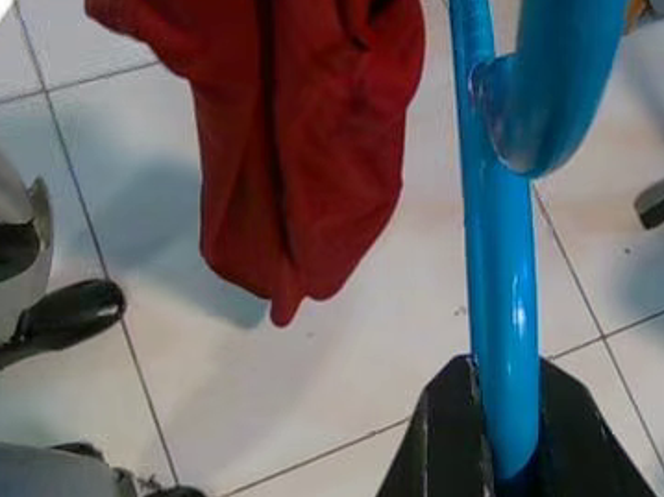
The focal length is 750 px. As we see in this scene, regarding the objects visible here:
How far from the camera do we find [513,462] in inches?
3.07

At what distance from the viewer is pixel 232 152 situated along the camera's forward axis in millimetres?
441

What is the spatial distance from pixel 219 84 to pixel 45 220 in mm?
236

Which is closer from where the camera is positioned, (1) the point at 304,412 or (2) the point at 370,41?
(2) the point at 370,41

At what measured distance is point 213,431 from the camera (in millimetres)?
880

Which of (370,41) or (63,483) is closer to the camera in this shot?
(370,41)

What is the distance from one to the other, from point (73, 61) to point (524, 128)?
3.438 ft

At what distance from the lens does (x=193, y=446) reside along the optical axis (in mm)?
875

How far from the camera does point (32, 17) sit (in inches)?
40.99

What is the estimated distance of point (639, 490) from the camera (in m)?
0.072

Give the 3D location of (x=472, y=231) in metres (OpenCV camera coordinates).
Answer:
(0.016, -0.002, 0.084)

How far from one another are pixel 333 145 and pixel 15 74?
2.444 ft

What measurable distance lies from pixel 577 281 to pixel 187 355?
50.4 centimetres

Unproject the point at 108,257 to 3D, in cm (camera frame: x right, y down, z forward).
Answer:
(-26.7, 1.1, 94.4)

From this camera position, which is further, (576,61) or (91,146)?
(91,146)

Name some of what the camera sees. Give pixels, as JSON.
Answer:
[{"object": "blue wire", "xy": [496, 268]}]

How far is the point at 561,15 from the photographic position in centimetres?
5.3

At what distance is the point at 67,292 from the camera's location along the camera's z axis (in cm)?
90.8
